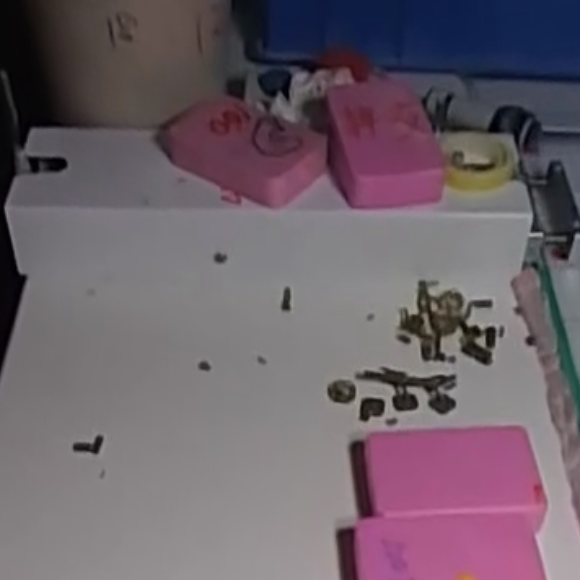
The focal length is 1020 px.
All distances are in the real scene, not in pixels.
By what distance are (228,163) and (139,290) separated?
78mm

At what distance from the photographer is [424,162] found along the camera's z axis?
501 mm

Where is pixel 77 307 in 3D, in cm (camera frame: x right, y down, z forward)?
(-11.1, 0.9, 53.1)

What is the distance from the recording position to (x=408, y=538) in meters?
0.388

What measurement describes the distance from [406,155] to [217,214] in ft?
0.316

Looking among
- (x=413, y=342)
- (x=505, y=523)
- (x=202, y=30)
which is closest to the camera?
(x=505, y=523)

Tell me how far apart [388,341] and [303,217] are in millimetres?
74

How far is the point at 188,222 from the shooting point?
51.2cm

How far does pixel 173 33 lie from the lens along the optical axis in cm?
53.8

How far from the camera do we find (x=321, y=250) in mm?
516

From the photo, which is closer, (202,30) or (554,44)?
(202,30)

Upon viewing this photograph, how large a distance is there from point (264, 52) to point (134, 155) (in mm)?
166

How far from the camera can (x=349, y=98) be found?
1.742ft

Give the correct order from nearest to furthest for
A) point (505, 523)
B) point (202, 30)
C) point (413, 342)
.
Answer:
point (505, 523) < point (413, 342) < point (202, 30)

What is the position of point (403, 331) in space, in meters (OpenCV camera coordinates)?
(0.056, 0.021, 0.505)

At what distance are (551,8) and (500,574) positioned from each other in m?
0.415

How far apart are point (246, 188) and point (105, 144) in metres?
0.092

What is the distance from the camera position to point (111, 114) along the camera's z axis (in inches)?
22.18

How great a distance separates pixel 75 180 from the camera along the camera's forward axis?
0.532m

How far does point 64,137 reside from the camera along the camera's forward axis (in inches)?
21.86

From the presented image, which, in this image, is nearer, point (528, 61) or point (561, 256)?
point (561, 256)

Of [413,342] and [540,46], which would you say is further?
[540,46]

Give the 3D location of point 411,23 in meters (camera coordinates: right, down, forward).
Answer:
(0.078, -0.171, 0.674)
